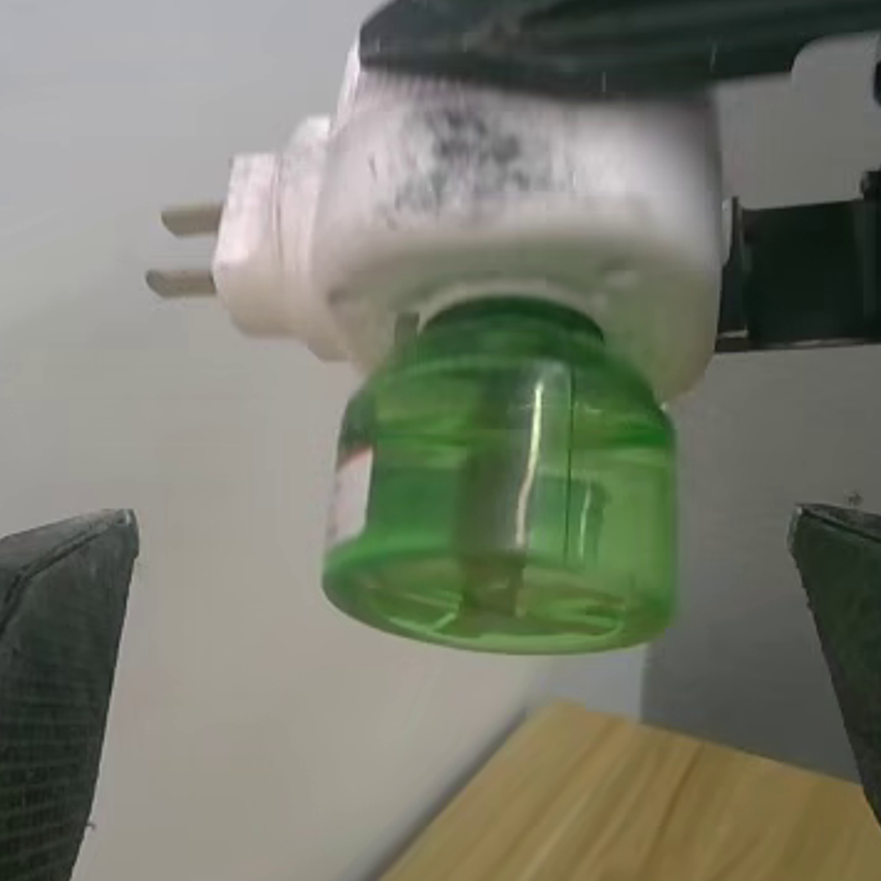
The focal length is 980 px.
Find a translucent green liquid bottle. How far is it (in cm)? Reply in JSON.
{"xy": [505, 450], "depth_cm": 10.0}
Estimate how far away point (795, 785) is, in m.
0.45
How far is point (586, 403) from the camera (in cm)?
10.1
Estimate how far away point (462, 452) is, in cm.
10.1
